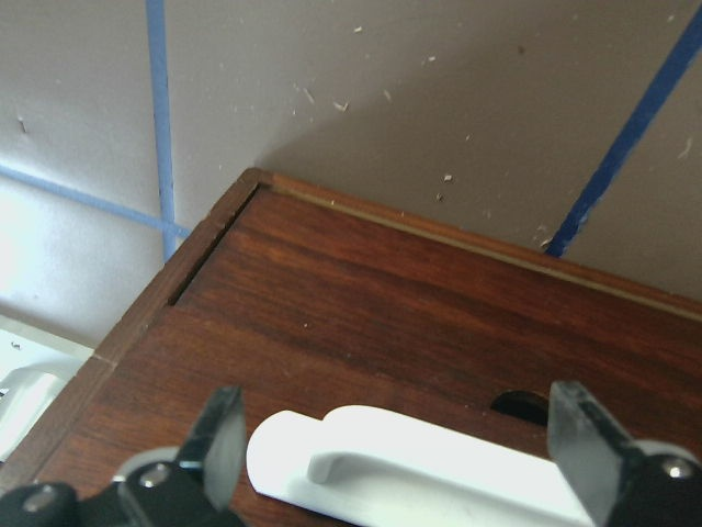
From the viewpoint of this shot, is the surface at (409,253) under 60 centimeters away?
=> yes
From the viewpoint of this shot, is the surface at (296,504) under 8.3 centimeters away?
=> no
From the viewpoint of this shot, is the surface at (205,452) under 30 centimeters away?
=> yes
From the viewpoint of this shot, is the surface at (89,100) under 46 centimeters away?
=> yes
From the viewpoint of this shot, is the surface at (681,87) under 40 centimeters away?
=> yes
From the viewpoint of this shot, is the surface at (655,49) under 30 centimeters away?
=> yes
